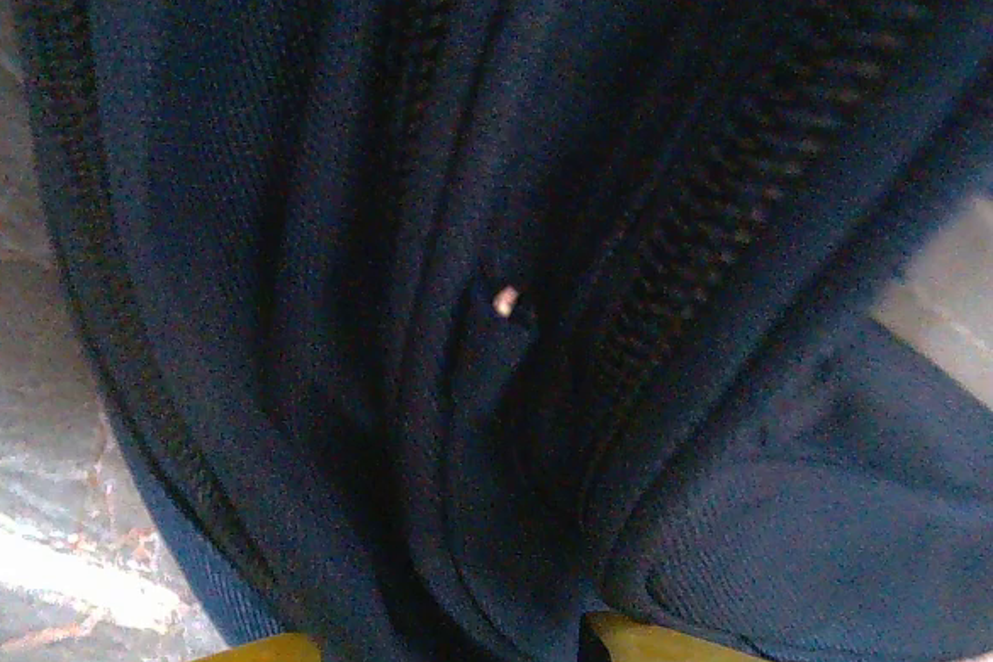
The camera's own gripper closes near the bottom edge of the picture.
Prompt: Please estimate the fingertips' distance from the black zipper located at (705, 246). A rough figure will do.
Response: 6 centimeters

